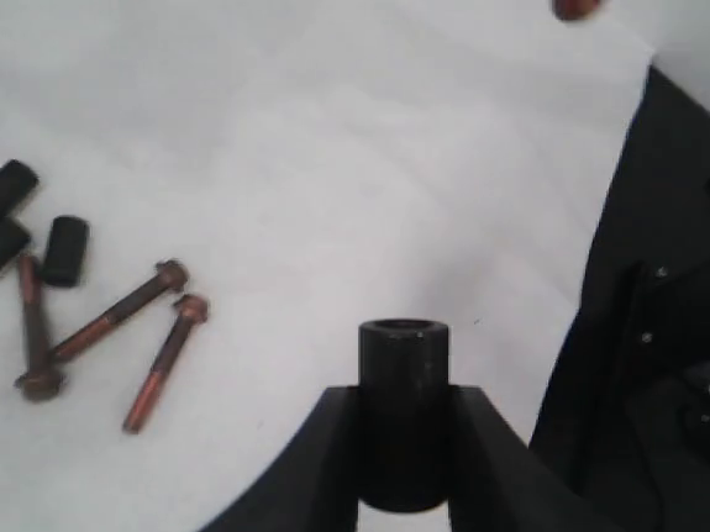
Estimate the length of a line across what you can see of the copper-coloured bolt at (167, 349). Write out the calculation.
Actual span ≈ 7.2 cm
Edges: (123, 425), (199, 297)
Apparent span = √((199 − 123)² + (425 − 297)²) = 149 px
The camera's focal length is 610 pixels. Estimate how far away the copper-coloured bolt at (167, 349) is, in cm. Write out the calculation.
Depth = focal length × actual span ÷ apparent span = 610 × 7.2 ÷ 149 = 29.5 cm
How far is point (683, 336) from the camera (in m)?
0.44
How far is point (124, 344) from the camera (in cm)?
30.9
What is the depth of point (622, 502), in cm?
40.4
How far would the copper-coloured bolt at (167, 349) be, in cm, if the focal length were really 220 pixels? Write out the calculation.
Depth = focal length × actual span ÷ apparent span = 220 × 7.2 ÷ 149 = 10.6 cm
